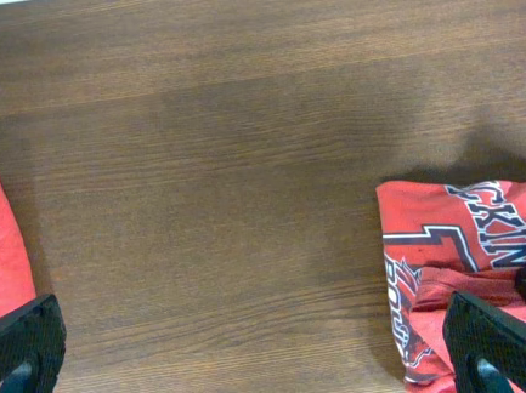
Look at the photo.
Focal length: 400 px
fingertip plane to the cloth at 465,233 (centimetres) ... 21
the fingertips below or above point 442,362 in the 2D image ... above
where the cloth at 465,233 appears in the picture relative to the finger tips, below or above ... above
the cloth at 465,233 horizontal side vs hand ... right
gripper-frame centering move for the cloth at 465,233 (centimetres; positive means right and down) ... 18, 12
